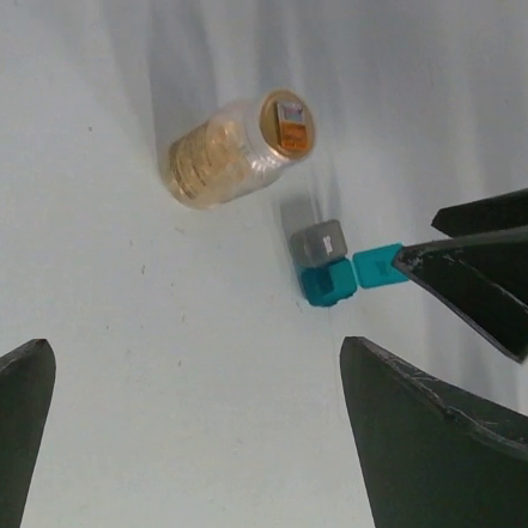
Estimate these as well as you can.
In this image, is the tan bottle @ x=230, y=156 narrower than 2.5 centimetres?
No
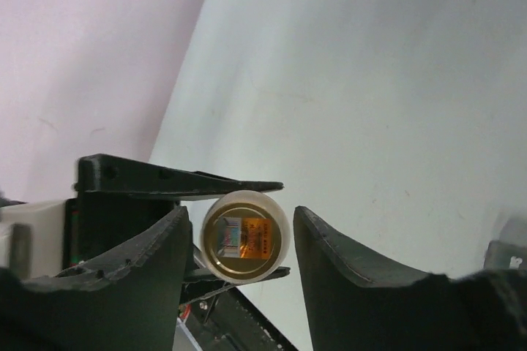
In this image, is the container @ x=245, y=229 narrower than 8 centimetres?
Yes
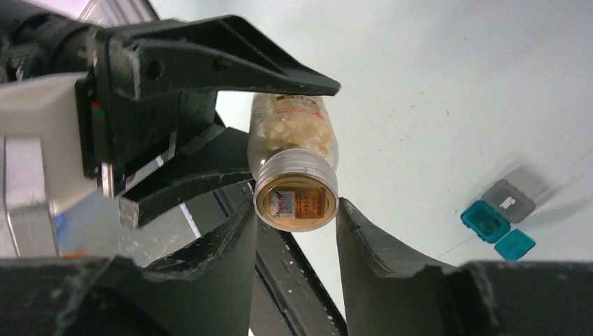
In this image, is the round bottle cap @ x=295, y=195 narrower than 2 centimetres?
No
